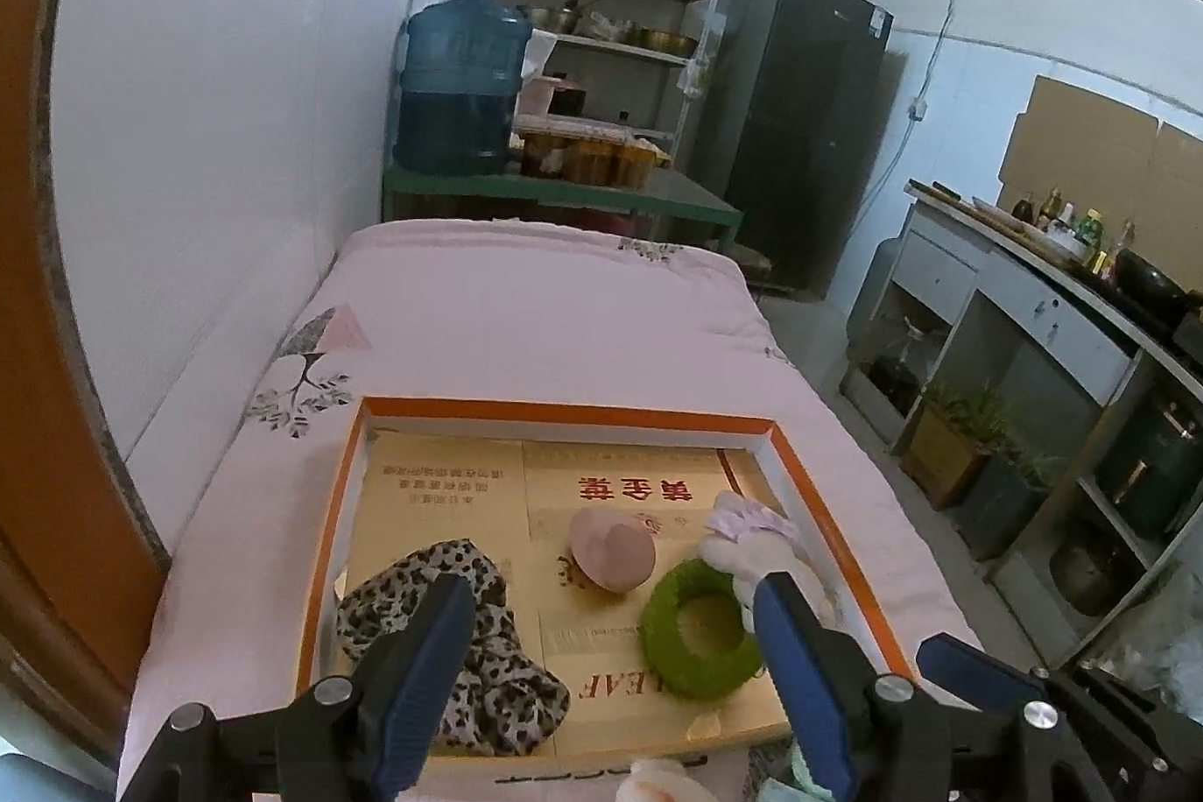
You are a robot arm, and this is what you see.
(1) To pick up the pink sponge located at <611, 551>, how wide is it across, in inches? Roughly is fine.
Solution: Approx. 2 inches
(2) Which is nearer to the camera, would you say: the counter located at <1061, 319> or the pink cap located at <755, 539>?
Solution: The pink cap
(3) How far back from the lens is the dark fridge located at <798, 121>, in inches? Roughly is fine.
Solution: Approx. 74 inches
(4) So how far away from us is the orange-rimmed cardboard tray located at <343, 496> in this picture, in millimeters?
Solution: Approx. 272 millimeters
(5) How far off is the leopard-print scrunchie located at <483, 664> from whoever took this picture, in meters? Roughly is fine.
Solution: Approx. 0.21 meters
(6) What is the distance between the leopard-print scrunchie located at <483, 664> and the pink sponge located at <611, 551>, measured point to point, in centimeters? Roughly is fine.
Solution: Approx. 9 centimeters
